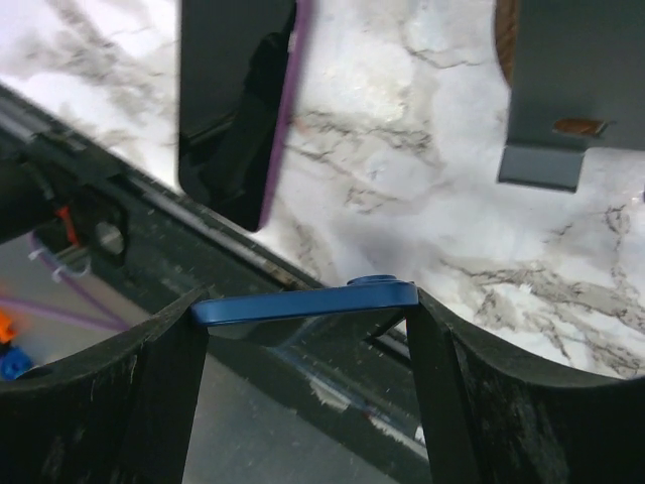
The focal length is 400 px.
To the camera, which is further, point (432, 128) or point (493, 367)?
point (432, 128)

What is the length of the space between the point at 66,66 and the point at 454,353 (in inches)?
12.45

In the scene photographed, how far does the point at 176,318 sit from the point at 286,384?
0.24m

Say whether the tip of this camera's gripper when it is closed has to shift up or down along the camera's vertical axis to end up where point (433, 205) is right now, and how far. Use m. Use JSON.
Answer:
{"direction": "up", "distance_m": 0.039}

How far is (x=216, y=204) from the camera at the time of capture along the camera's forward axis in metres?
0.26

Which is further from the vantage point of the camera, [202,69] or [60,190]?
[60,190]

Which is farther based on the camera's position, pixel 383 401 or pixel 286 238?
pixel 383 401

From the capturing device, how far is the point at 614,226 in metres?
0.17

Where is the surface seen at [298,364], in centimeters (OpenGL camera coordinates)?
(-2.1, -9.6, -31.5)

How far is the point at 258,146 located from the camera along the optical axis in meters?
0.22

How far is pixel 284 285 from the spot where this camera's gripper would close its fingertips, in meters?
0.14

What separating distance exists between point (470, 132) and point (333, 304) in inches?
4.43

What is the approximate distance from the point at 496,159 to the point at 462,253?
0.05 metres

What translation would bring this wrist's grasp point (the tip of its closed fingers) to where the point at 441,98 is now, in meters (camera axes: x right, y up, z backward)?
(0.058, 0.085, -0.026)

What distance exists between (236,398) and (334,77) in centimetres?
31.6

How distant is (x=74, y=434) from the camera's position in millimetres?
67

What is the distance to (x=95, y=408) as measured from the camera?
2.90 inches

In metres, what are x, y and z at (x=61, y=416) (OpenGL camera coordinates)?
(-0.044, -0.029, -0.065)

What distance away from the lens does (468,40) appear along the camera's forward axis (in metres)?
0.16

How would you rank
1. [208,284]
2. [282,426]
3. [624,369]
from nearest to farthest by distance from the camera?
[624,369] < [208,284] < [282,426]

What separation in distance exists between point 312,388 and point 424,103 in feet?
0.78

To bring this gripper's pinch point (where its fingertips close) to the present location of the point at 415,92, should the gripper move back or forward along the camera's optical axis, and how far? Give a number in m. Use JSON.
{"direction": "forward", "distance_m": 0.030}

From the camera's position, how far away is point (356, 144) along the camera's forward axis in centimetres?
20.4

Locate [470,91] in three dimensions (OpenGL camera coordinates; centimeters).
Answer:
(6.2, 6.6, -16.9)

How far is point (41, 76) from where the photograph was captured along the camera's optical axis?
290 millimetres

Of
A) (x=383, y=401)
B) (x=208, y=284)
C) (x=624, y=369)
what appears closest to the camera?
(x=624, y=369)

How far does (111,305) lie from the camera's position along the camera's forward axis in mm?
411
